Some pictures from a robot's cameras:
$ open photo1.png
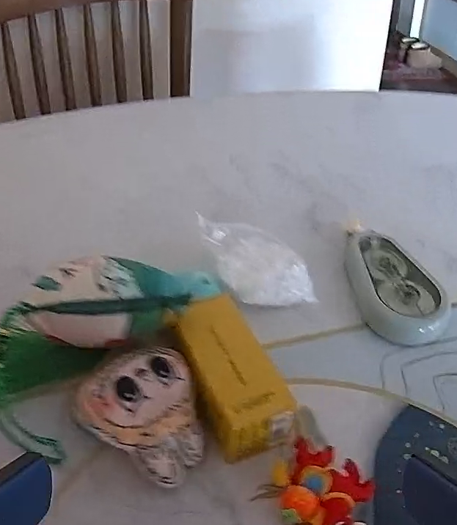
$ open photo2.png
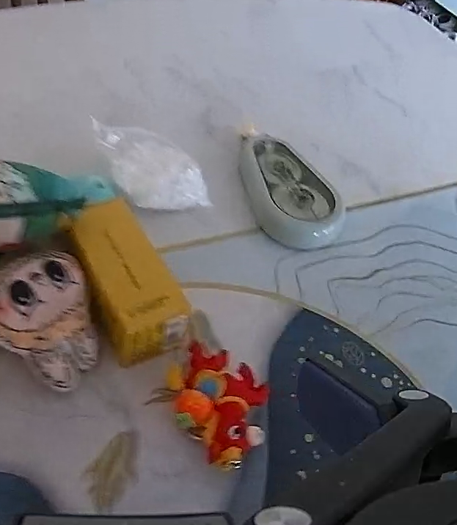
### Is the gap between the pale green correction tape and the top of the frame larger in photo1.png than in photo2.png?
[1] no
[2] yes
2

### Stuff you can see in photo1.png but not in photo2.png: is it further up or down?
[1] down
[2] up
2

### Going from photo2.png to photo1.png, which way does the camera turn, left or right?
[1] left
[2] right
1

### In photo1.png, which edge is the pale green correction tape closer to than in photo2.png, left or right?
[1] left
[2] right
2

